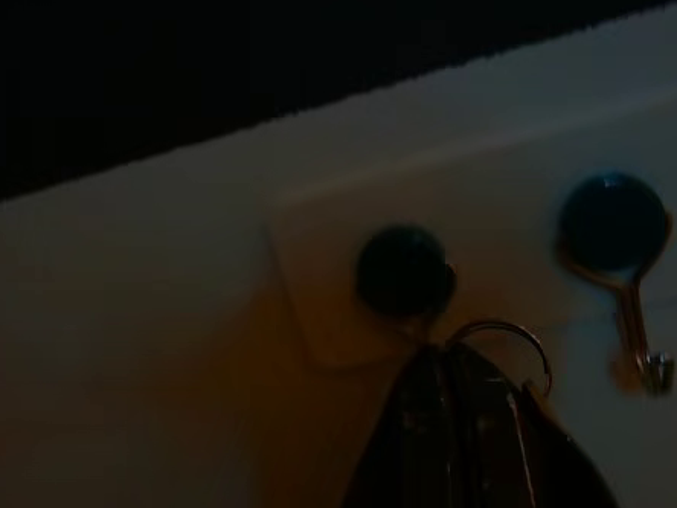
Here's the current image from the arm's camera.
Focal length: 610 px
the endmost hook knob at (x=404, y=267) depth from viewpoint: 13.5 cm
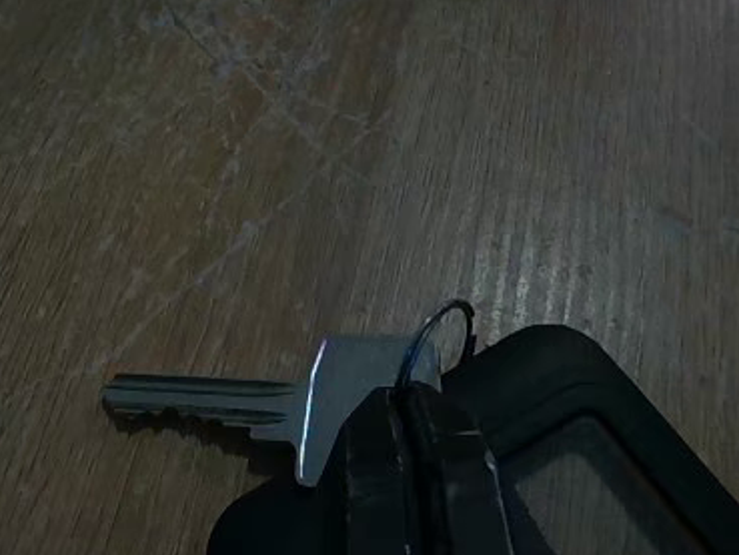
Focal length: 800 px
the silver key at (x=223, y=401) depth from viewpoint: 12.9 cm
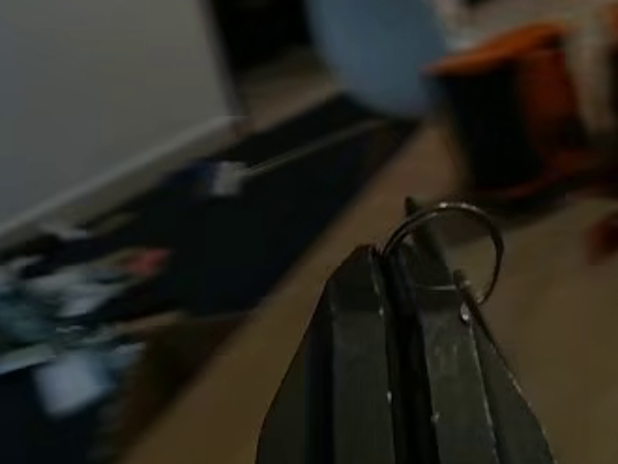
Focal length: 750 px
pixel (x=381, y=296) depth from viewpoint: 9.3 cm
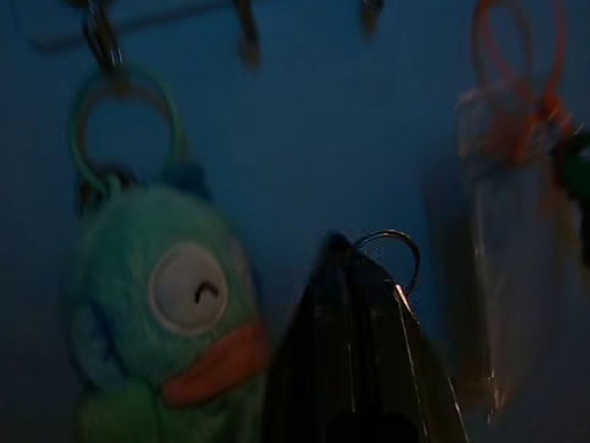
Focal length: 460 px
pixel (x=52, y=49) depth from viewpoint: 15.4 cm
